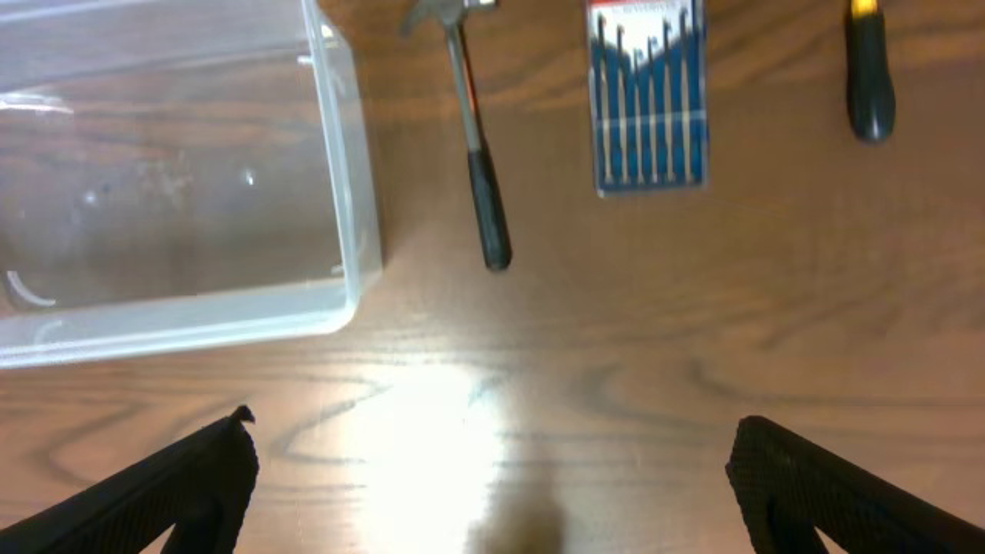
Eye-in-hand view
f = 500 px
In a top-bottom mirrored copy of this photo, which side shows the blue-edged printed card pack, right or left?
right
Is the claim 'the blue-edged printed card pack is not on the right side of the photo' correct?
no
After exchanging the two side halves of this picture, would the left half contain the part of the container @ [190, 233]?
no
